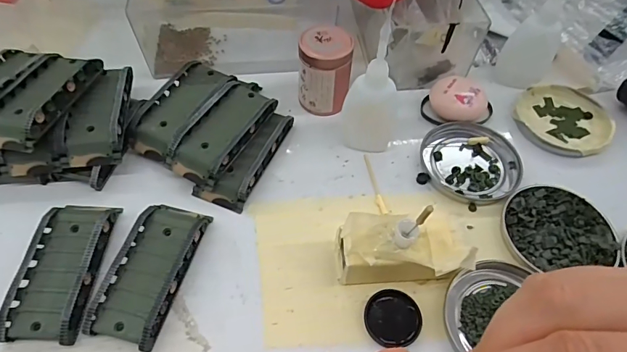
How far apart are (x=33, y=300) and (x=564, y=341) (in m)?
0.290

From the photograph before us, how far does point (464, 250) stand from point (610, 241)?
12.0 cm

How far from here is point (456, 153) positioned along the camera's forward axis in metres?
0.357

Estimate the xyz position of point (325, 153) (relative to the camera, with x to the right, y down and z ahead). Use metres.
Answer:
(0.010, -0.019, 0.355)

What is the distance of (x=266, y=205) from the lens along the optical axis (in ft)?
1.056

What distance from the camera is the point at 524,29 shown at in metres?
0.372

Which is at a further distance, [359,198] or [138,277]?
[359,198]

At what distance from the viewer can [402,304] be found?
27.8 cm

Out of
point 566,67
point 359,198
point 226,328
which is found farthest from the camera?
point 566,67

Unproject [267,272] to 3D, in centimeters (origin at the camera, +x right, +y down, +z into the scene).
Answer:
(-3.2, 6.7, 29.0)

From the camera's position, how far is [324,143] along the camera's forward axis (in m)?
0.360

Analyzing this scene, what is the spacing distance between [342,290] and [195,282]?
3.94 inches

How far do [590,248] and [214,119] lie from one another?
0.295 m

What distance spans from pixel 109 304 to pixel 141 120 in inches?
5.71

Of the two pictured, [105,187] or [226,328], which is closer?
[226,328]

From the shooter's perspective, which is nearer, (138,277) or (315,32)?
(138,277)

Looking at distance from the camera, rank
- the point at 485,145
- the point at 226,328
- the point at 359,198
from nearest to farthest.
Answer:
the point at 226,328, the point at 359,198, the point at 485,145

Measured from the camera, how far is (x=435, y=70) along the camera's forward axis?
388 mm

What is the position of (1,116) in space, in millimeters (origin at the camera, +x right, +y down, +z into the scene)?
(-226, -43, 305)

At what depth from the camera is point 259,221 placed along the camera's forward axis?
314 mm

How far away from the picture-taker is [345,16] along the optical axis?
0.379 meters

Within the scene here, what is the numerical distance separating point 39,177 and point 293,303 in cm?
21.6

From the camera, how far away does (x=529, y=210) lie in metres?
0.314
